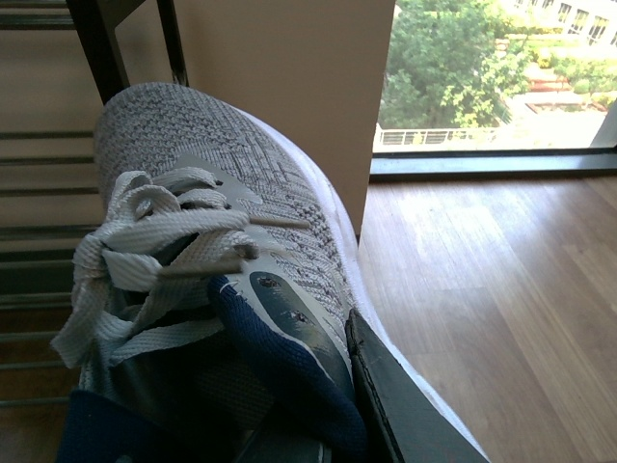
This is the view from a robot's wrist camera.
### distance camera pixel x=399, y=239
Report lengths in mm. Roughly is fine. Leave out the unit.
845

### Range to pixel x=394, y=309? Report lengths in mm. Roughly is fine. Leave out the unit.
707

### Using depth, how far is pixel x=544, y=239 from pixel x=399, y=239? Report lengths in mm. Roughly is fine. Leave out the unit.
339

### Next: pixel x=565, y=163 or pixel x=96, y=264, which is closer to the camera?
pixel x=96, y=264

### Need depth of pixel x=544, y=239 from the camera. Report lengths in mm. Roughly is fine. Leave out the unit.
871

